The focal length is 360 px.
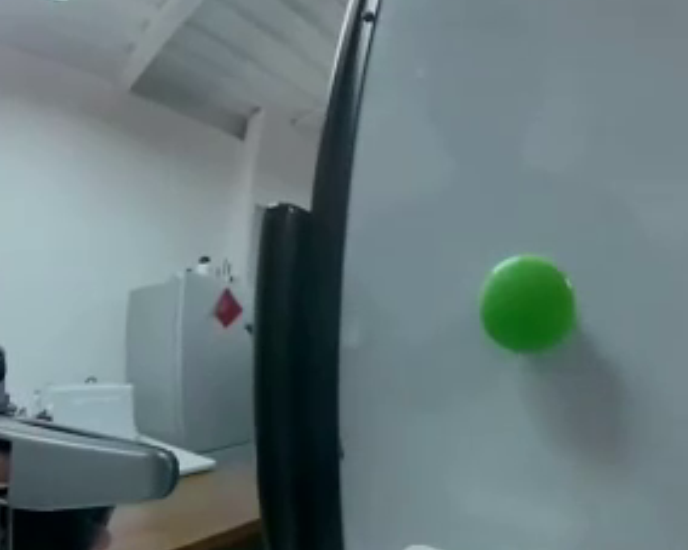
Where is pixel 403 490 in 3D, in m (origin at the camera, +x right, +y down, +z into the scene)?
(0.018, 0.079, 0.119)

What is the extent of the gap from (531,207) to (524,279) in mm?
29

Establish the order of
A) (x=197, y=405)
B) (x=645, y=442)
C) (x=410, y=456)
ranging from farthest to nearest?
(x=197, y=405) → (x=410, y=456) → (x=645, y=442)

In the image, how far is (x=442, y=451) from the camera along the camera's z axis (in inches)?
4.46

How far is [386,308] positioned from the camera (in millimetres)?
141

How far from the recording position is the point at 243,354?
7.776ft

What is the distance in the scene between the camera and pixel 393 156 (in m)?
0.16

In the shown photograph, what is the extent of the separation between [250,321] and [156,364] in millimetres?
624

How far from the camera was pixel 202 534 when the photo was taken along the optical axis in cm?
71.8

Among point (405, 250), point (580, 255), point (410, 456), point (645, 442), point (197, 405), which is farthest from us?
point (197, 405)

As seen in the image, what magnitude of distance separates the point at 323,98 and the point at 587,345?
3.35 m

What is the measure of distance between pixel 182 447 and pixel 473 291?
221.2 centimetres

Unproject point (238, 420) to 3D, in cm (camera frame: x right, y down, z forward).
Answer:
(-69.4, 86.0, 225.3)

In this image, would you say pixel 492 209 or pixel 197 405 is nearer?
pixel 492 209

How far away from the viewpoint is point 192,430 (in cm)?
198.2

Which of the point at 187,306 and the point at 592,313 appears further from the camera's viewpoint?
the point at 187,306

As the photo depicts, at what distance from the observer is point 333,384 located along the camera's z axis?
0.483ft

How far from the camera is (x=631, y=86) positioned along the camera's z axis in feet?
0.34

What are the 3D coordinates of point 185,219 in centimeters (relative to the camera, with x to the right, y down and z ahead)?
(-119.0, -44.1, 293.4)

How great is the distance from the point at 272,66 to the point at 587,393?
125.81 inches

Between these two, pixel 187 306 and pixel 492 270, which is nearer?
pixel 492 270

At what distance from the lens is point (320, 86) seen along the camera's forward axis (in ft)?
9.73

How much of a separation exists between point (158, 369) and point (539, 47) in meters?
2.37
